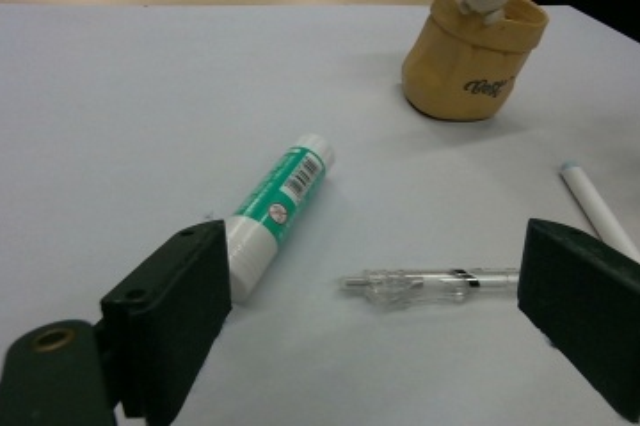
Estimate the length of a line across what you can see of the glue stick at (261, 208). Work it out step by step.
Actual size ≈ 2.3 cm
Endpoints: (245, 199), (289, 226)
Size in the image = √((289 - 245)² + (226 - 199)²) = 52 px
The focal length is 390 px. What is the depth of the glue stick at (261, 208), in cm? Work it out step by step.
Distance from the camera = focal length × actual size / size in the image = 390 × 2.3 / 52 = 17.2 cm
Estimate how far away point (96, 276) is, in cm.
15.7
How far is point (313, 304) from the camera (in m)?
0.168
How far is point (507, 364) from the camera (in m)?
0.166
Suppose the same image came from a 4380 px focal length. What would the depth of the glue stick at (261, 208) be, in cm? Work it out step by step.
Distance from the camera = focal length × actual size / size in the image = 4380 × 2.3 / 52 = 193.7 cm
